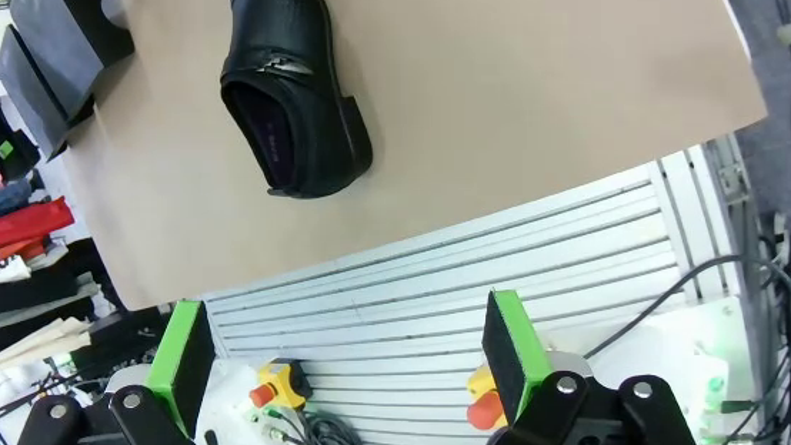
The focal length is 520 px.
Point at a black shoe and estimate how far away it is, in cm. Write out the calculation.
Position in the image: (306, 134)
Opposite edges: (222, 83), (332, 48)
Apparent size = sqrt((332 - 222)^2 + (83 - 48)^2) = 115 px
Physical size: about 10.3 cm
Depth = focal length * physical size / apparent size = 520 * 10.3 / 115 = 46.6 cm
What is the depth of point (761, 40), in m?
0.834
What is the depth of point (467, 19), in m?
0.378
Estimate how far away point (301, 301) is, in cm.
86.0
